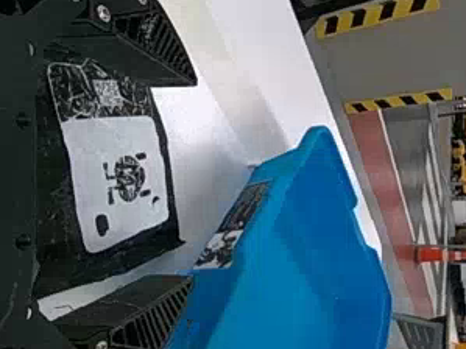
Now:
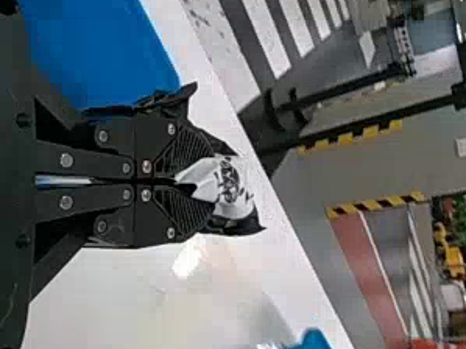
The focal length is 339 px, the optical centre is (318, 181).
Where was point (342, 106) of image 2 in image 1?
out of view
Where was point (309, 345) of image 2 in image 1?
[310, 144]
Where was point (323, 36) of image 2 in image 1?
out of view
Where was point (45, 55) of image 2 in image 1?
out of view
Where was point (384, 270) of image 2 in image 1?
[398, 176]
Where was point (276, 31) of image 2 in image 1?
out of view
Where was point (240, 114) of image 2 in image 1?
out of view
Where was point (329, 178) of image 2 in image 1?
[350, 69]
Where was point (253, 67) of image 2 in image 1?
out of view
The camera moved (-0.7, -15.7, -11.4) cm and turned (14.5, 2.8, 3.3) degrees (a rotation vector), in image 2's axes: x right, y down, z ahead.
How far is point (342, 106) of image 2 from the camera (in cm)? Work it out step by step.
Match in image 1: out of view, so can't triangulate
Estimated depth ~ 292.0 cm
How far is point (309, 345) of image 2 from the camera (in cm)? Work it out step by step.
Match in image 1: (310, 144)
Lens distortion: small
Without the rotation = (310, 144) rotated by (-14.5, -2.8, -3.3) degrees = (294, 231)
Disparity in y = 231 - 345 = -114 px
Pixels from centre = 231 - 181 = 50 px
Depth = (focal length * move down - pixels from centre * move ahead) / disparity = (339 * (-15.7) - 50 * (-11.4)) / (-114) = (-5322.3 - (-570)) / (-114) = -4752.3 / (-114) = 41.7 cm
